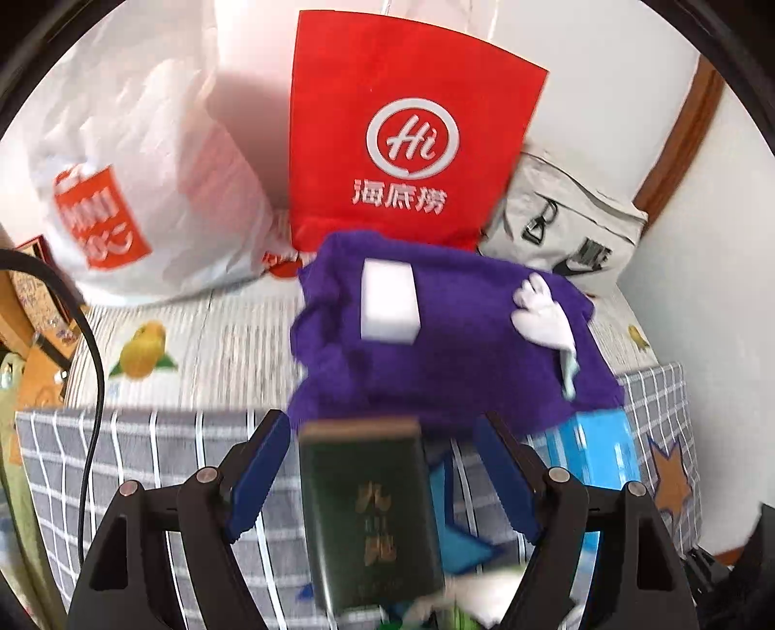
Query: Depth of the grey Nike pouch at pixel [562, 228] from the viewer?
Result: I'd say 32.1 centimeters.
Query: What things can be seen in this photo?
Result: There are a white plastic bag, a red paper bag, a grey Nike pouch, a purple cloth with a white block and a small white cloth-like item on it, a dark green box, a light blue item, and checked and striped fabrics, along with the gripper's jaws.
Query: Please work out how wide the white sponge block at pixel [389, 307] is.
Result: Around 5.4 centimeters, I'd say.
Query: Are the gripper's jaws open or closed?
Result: The gripper is open, with a wide gap between its two jaws.
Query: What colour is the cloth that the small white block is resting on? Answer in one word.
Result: Purple
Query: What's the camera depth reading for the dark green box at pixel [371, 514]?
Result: It's about 14.7 centimeters away.
